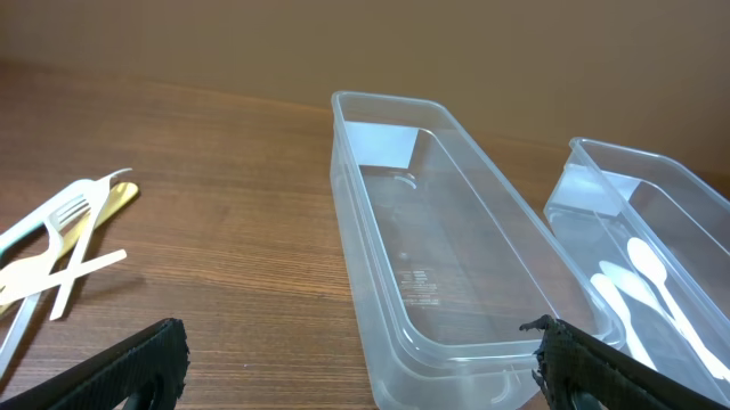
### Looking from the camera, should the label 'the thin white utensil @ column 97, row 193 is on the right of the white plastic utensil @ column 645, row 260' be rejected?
yes

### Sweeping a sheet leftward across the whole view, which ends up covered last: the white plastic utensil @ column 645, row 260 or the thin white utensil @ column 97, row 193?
the thin white utensil

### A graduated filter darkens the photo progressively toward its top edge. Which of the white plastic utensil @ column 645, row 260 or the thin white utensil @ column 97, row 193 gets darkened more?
the thin white utensil

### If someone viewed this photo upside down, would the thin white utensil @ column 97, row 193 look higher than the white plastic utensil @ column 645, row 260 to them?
no

